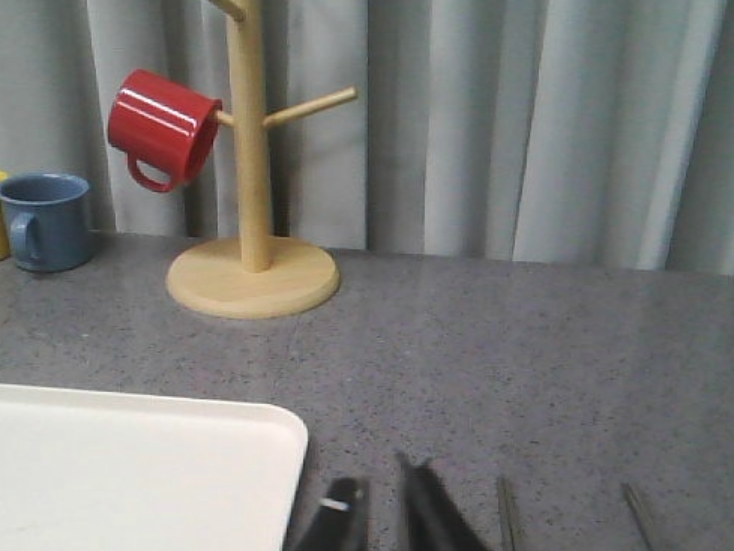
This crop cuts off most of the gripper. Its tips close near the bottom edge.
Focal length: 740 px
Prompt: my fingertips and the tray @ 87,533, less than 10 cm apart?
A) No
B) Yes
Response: A) No

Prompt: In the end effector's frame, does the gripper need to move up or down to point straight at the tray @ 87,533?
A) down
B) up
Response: A) down

